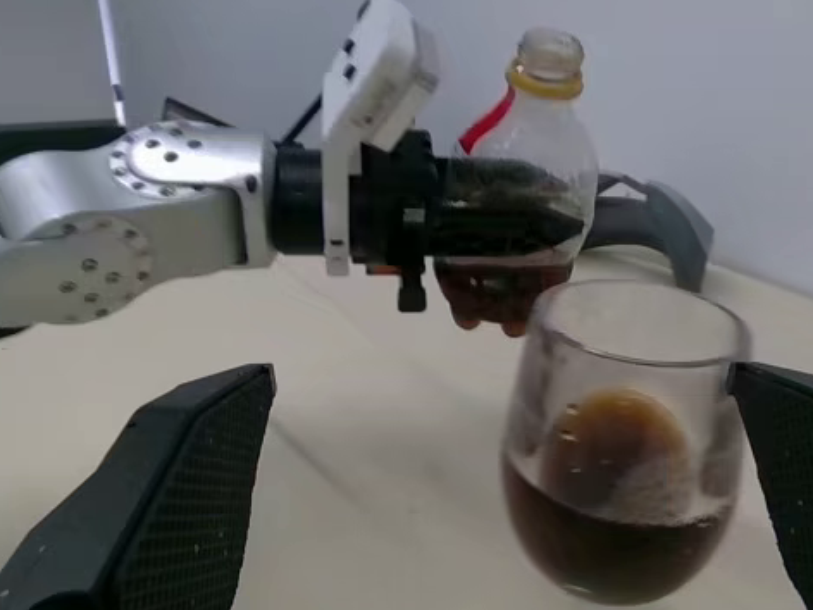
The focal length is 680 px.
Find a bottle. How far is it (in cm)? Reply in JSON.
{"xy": [533, 126], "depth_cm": 27.3}
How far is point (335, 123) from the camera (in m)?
0.253
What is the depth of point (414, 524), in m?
0.345
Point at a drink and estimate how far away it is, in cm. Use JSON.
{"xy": [617, 522], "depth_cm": 17.0}
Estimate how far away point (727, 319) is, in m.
0.181
